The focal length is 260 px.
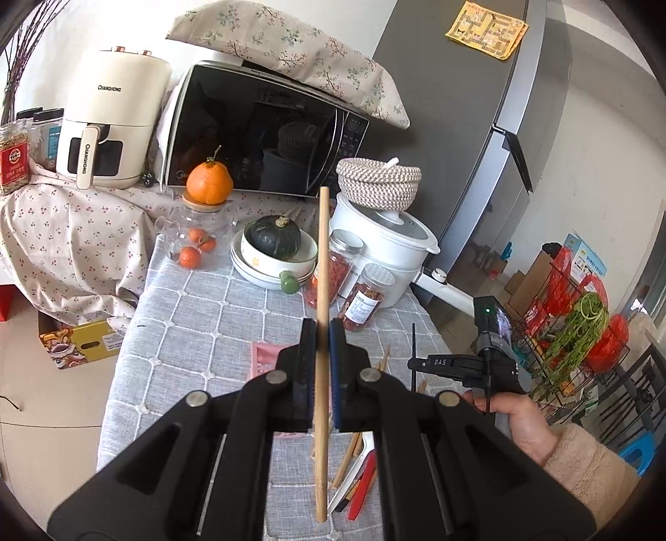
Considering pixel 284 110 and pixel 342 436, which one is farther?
pixel 284 110

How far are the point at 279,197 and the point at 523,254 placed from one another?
8.920ft

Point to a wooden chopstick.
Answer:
(323, 266)

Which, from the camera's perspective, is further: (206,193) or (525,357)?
(525,357)

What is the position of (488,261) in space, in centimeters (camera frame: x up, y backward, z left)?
(0.4, -98.5, -75.6)

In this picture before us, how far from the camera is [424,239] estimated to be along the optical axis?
0.474m

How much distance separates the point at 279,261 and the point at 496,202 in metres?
0.610

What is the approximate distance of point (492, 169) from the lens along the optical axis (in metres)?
0.512

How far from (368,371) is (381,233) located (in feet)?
1.229

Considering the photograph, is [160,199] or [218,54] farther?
[160,199]

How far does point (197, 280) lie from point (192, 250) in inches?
2.25

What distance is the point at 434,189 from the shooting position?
64.9 cm

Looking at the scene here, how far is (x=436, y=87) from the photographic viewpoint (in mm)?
583

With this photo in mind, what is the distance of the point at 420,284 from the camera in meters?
0.532

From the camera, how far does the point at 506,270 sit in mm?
2273

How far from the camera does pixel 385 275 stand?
42.9cm

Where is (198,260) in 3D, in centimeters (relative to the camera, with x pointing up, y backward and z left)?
(0.2, -43.5, 22.7)

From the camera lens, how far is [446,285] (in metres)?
0.517
